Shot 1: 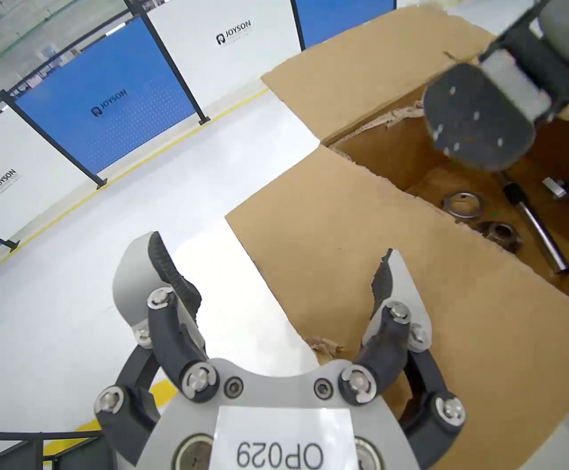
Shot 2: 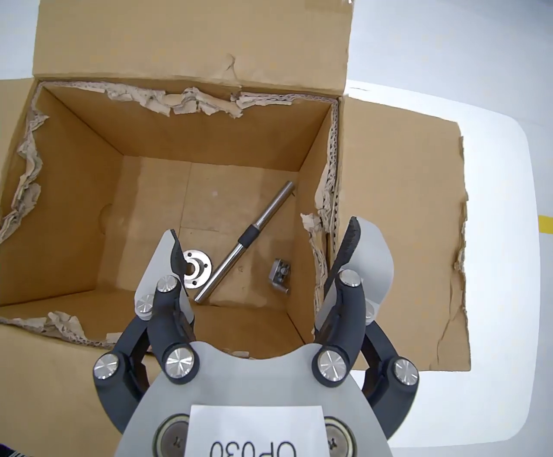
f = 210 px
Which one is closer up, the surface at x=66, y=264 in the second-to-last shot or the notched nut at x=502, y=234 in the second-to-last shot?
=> notched nut at x=502, y=234 in the second-to-last shot
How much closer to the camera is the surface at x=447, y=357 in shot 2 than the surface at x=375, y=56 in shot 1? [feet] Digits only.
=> 0.2
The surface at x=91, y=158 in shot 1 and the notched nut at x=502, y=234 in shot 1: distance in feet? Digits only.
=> 10.5
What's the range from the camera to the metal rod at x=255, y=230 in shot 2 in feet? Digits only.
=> 1.0
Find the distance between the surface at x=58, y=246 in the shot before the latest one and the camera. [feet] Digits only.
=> 6.4
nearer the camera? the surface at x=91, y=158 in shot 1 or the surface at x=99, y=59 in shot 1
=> surface at x=99, y=59 in shot 1
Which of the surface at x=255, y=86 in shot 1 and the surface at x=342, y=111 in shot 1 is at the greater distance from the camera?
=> surface at x=255, y=86 in shot 1
